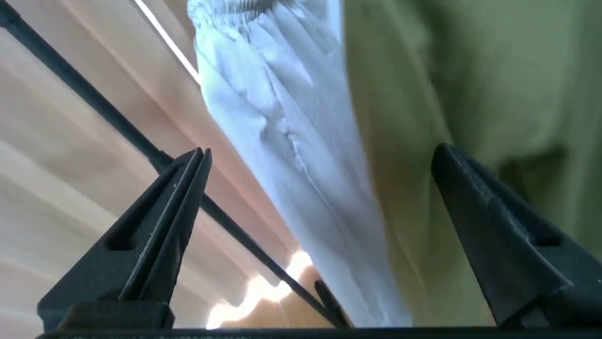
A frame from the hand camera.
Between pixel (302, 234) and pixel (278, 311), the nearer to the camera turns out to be pixel (302, 234).
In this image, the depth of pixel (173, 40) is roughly 0.59 m.
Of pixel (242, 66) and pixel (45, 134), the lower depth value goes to pixel (242, 66).
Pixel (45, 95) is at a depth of 0.59 m.
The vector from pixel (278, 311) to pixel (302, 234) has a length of 0.91 m.
